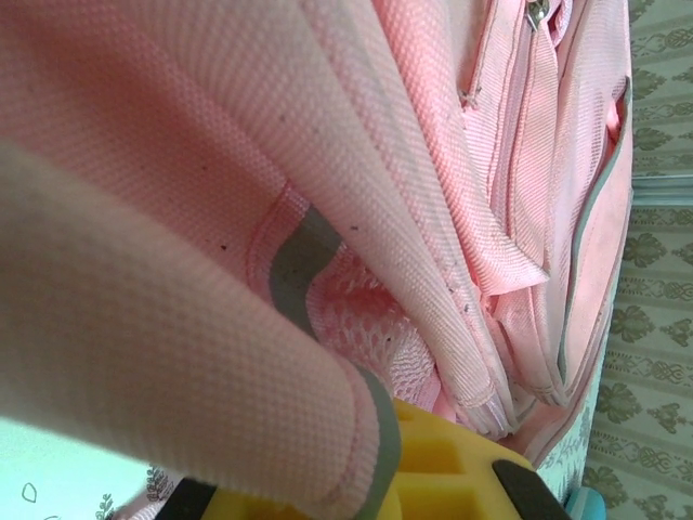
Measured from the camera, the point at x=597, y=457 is 70.3 centimetres away.
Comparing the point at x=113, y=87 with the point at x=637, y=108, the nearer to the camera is the point at x=113, y=87.
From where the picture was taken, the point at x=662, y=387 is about 68.3 centimetres away.
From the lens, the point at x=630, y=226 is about 79.7 centimetres away.
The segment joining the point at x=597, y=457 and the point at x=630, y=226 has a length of 42.4 centimetres.
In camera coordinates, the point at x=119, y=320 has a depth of 4.4 centimetres.
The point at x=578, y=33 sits 21.8 centimetres from the camera.
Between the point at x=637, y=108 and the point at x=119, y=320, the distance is 76.8 centimetres.
